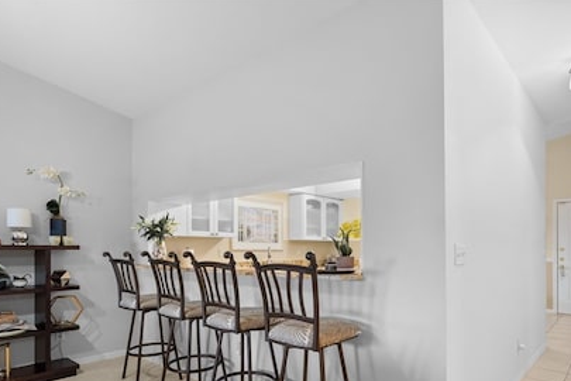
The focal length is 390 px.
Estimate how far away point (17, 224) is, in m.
3.570
